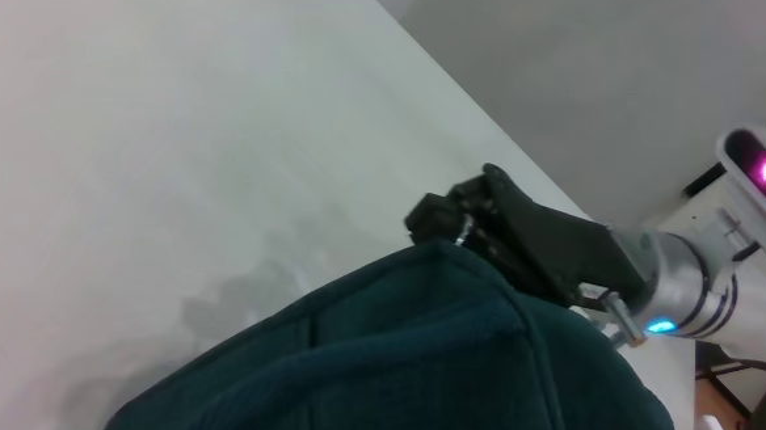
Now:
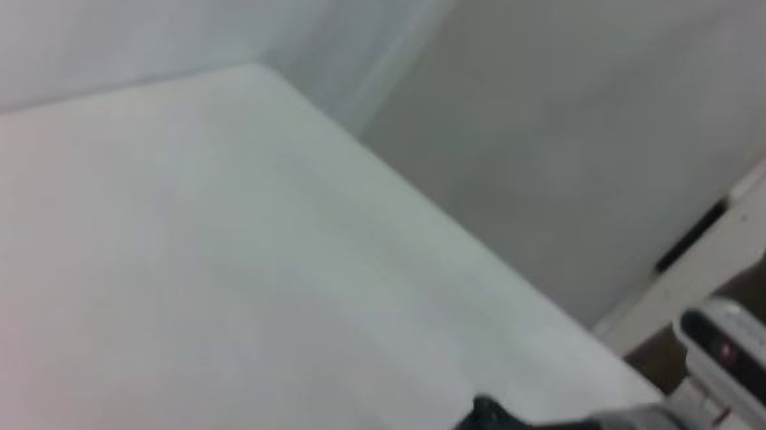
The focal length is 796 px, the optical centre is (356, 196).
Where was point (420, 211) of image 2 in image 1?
[454, 109]
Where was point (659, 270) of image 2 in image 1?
[688, 194]
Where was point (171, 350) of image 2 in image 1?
[182, 224]
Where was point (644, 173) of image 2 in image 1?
[687, 94]
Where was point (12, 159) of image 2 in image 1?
[25, 2]
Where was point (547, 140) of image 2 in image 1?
[590, 50]
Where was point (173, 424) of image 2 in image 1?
[180, 300]
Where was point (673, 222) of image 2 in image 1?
[709, 147]
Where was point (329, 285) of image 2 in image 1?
[353, 175]
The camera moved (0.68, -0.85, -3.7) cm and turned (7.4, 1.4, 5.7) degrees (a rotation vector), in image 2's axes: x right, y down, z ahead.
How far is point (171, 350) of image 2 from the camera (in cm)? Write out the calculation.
Match in image 1: (182, 224)
Lens distortion: small
Without the rotation = (182, 224) rotated by (-7.4, -1.4, -5.7) degrees = (168, 347)
Parallax in x = 168 - 171 = -3 px, too small to triangulate
Depth ≈ 47.4 cm
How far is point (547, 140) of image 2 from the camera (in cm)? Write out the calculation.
Match in image 1: (590, 50)
Lens distortion: small
Without the rotation = (590, 50) rotated by (-7.4, -1.4, -5.7) degrees = (555, 134)
Parallax in x = 555 - 547 = 8 px, too small to triangulate
Depth ≈ 162.8 cm
